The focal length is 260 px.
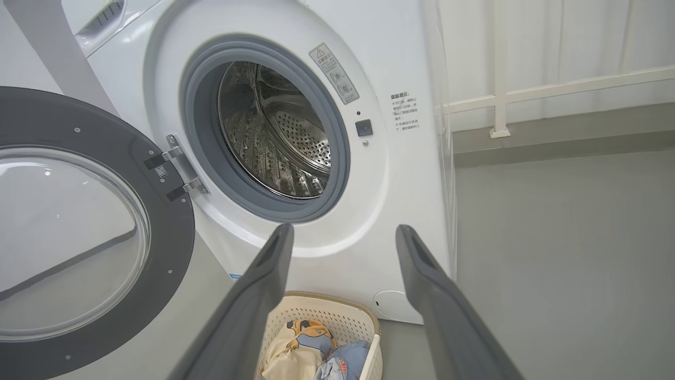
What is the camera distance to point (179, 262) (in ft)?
1.791

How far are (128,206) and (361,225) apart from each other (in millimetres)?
423

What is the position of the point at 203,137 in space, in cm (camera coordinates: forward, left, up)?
(51.5, 26.5, 14.7)

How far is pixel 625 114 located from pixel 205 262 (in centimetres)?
176.9

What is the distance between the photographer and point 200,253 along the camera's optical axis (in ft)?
3.859

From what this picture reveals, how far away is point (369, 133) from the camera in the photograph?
0.374m

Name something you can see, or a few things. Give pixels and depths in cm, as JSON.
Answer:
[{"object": "pale railing", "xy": [553, 89], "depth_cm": 99.2}]

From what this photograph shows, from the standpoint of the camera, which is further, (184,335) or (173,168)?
(184,335)

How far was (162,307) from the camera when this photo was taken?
0.531 meters

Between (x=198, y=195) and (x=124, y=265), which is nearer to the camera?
(x=124, y=265)

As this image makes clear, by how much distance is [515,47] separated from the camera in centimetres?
101.2

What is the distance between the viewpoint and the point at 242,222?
604mm

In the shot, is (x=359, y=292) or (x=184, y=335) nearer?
(x=359, y=292)

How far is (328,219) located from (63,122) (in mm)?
458

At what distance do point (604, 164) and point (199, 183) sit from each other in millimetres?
1249

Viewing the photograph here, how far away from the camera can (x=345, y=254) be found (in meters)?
0.514

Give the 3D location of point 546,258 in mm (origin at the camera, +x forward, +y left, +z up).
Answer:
(632, -522, -118)

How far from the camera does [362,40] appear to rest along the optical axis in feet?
0.972
